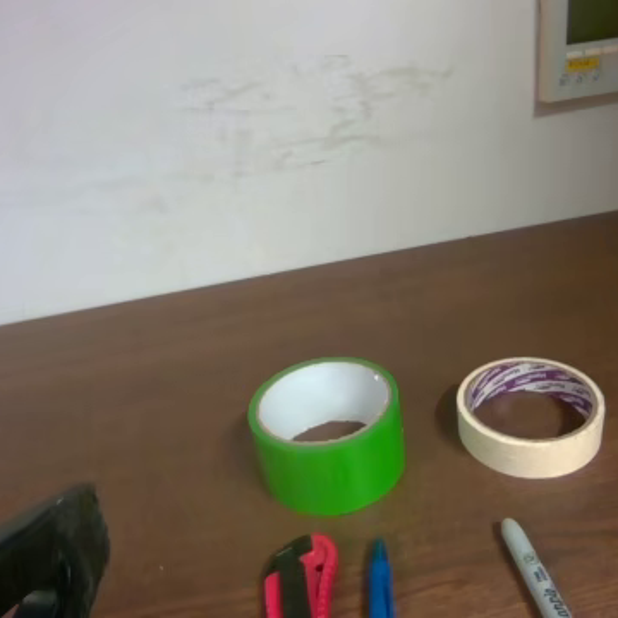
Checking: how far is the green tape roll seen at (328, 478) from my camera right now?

Relative to the camera, the green tape roll seen at (328, 478) sits at a depth of 30.6 cm.

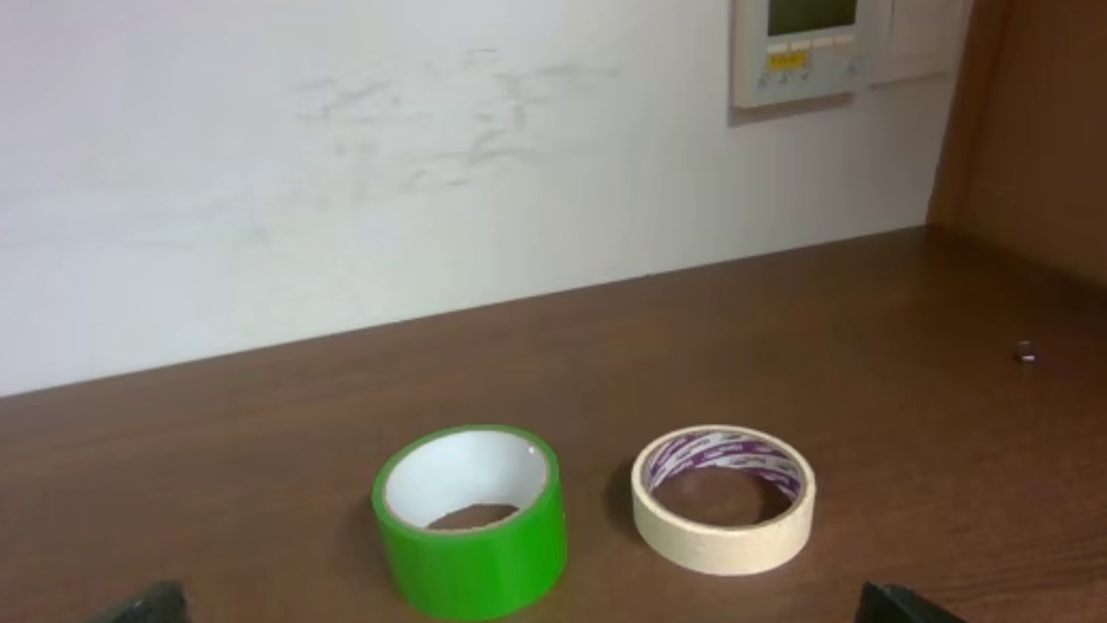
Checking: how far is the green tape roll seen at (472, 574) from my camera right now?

Relative to the camera, the green tape roll seen at (472, 574) sits at a depth of 30.6 cm.

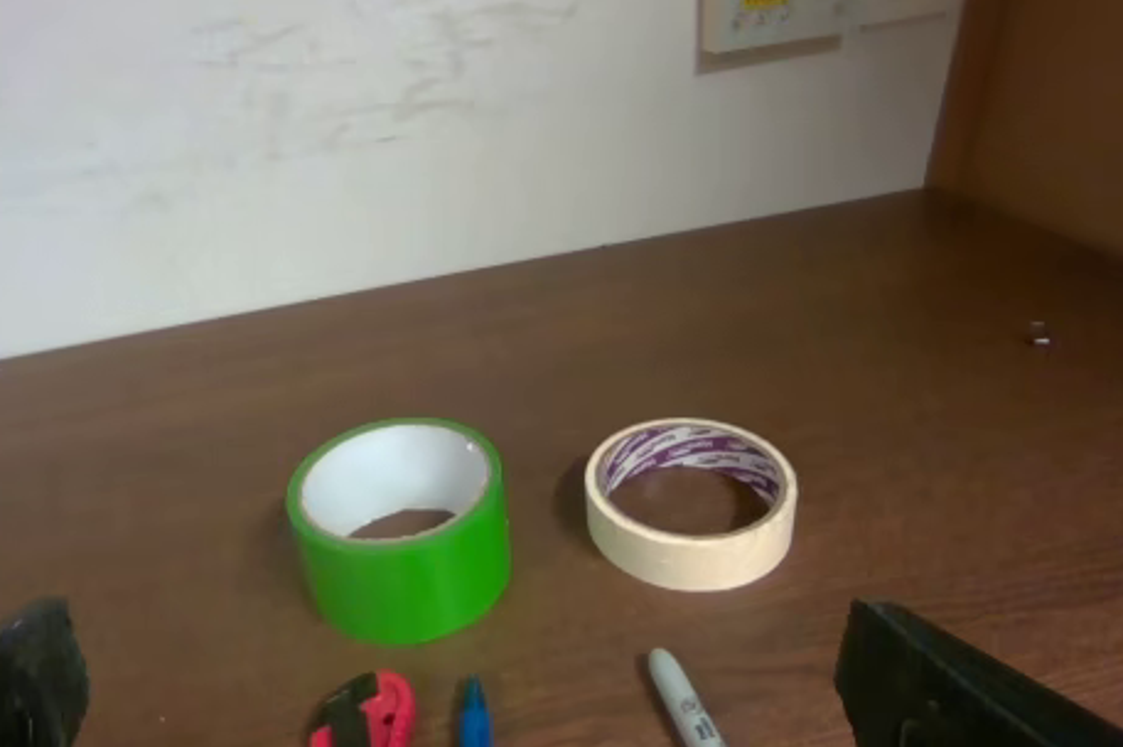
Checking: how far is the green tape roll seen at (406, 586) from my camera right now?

Relative to the camera, the green tape roll seen at (406, 586) sits at a depth of 30.4 cm.

